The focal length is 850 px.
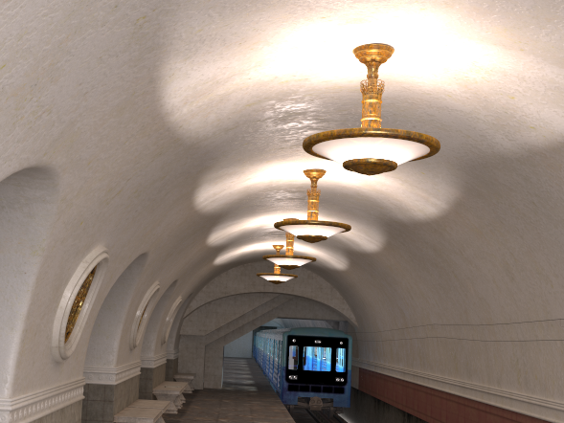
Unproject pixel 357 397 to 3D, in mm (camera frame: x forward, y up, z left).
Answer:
(26719, -5845, -2361)

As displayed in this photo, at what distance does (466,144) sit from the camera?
27.5ft

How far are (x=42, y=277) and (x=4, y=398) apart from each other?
1013mm

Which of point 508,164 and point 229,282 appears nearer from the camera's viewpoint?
point 508,164

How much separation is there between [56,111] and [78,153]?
3.07 ft

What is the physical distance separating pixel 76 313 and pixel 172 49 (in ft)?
13.7

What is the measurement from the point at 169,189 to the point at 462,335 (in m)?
6.75

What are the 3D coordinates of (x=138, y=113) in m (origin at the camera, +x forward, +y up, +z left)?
(6.04, 0.70, 1.03)

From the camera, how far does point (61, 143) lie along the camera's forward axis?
209 inches

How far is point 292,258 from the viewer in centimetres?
1554

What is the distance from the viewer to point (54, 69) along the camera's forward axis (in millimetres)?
4342

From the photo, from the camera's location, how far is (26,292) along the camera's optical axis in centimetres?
661

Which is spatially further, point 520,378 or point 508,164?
point 520,378

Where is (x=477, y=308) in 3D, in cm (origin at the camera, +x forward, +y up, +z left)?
(1274, -144, -287)

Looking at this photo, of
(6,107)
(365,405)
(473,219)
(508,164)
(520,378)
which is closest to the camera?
(6,107)

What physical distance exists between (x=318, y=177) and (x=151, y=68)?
598 centimetres

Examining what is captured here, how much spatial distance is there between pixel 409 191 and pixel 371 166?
16.5ft

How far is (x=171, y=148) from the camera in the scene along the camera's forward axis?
762 centimetres

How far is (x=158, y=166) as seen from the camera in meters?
7.86

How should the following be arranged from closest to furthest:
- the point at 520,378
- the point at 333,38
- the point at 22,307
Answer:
1. the point at 333,38
2. the point at 22,307
3. the point at 520,378

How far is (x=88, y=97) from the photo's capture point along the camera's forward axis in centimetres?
506

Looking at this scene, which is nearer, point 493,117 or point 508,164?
point 493,117

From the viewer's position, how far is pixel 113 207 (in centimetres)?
777
